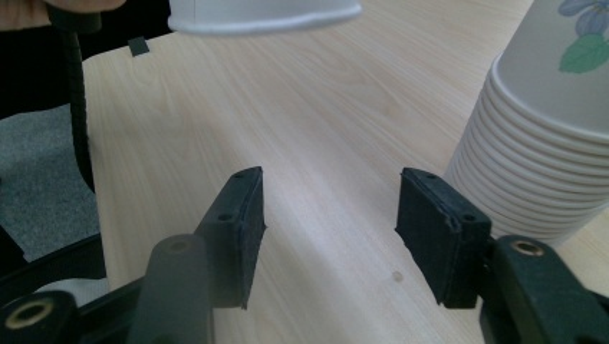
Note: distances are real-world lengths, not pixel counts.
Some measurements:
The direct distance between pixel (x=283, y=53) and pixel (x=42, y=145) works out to 1506 millimeters.
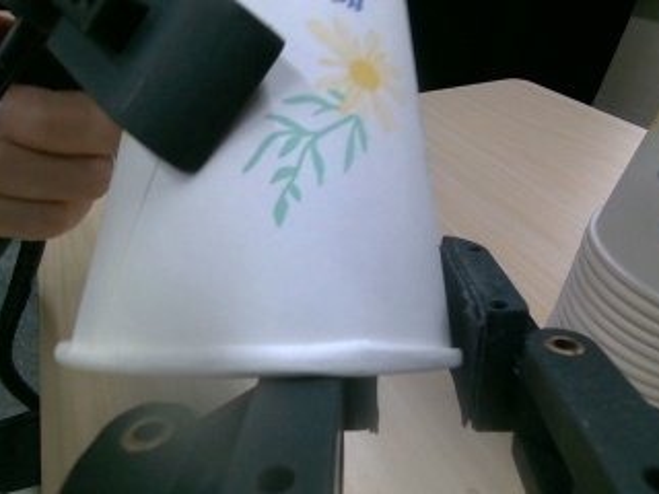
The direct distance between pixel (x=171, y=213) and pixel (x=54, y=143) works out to 112 millimeters.
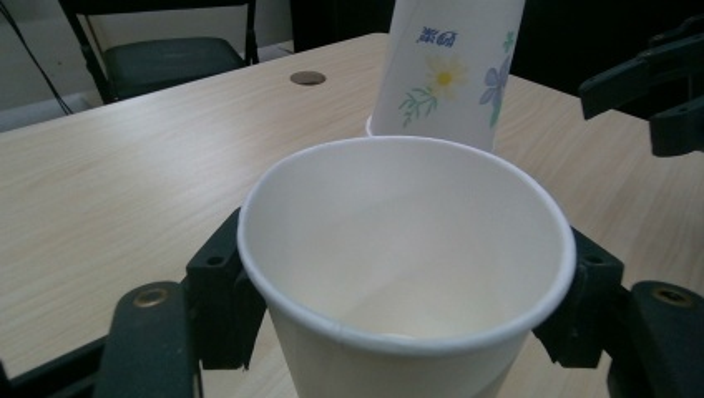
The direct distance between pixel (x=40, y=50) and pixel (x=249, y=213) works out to 1565 millimeters.
